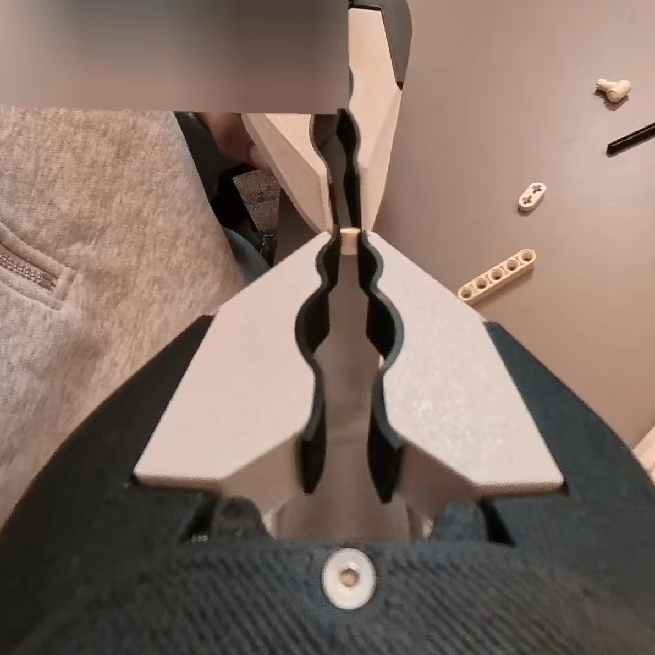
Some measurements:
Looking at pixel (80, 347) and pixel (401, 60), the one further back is pixel (80, 347).
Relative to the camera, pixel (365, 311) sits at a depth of 0.23 meters.
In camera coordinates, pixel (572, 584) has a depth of 0.05 meters.
